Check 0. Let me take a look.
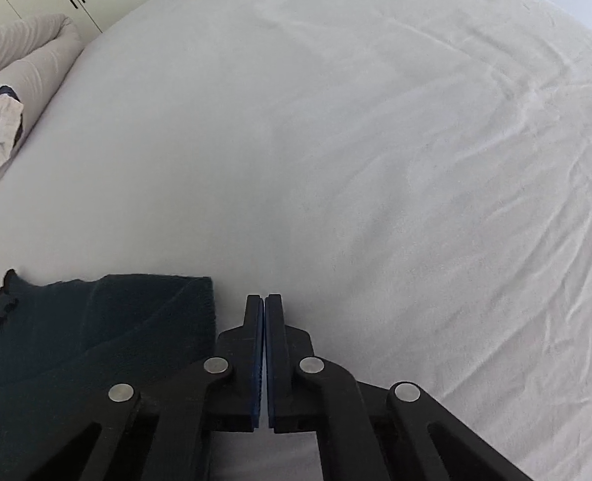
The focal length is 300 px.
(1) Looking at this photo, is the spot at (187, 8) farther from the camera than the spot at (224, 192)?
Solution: Yes
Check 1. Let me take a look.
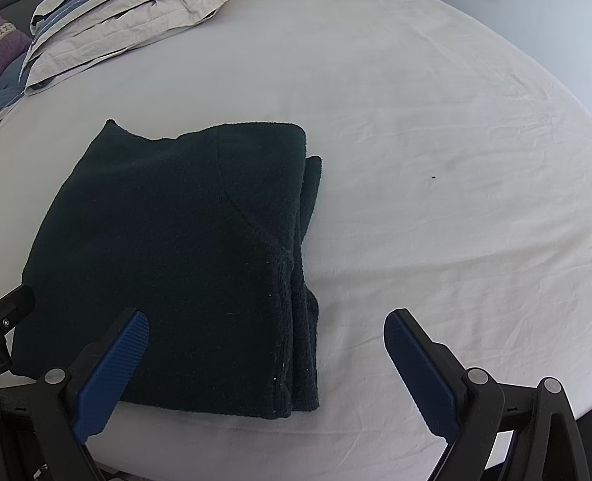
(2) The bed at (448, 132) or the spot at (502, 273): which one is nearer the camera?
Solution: The spot at (502, 273)
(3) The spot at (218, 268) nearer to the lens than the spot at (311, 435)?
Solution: No
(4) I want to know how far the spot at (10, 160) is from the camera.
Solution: About 0.402 m
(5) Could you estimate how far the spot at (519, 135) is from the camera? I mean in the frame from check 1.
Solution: About 0.337 m
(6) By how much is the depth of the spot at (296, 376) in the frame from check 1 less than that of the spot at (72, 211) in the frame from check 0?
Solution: 0.061 m
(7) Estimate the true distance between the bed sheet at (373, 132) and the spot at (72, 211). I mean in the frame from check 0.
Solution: About 0.277 m
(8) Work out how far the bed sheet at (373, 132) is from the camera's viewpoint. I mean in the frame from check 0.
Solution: About 0.179 m
